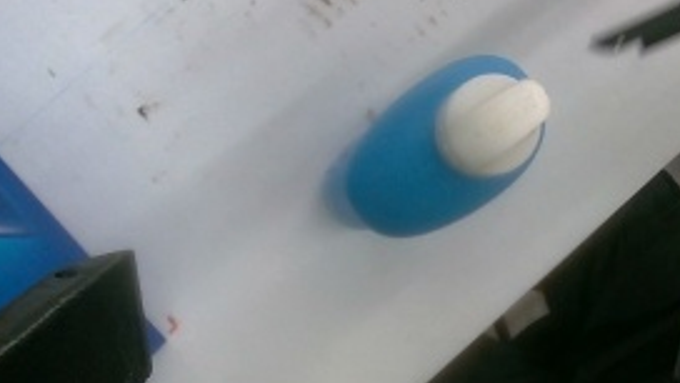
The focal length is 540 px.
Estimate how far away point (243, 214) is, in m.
0.352
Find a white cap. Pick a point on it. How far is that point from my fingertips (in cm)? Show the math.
Where the fingertips would meet: at (404, 286), depth ≈ 11.4 cm
White cap: at (496, 111), depth ≈ 17.0 cm
Ahead = object depth - fingertip depth = 17.0 - 11.4 = 5.6 cm
Right of the fingertips ≈ 3.4 cm
Down from the fingertips ≈ -5.1 cm
Straight-line distance = √(ahead² + right² + down²) = √(5.6² + 3.4² + (-5.1)²) = 8.3 cm
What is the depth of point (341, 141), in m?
0.357
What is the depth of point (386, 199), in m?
0.206
